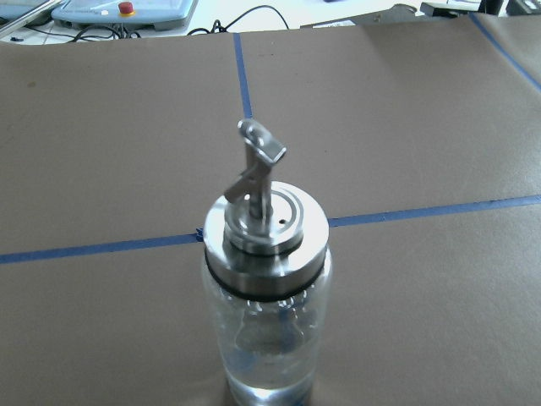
The photo places point <328, 372> at a depth of 27.9 centimetres.
A straight line from point <328, 372> to point <490, 305> would be 14.6 centimetres long.
Point <90, 51> is more remote from the camera than point <423, 169> by 16.5 centimetres.
Relative to the camera, point <81, 71> sits at a depth of 54.9 centimetres.
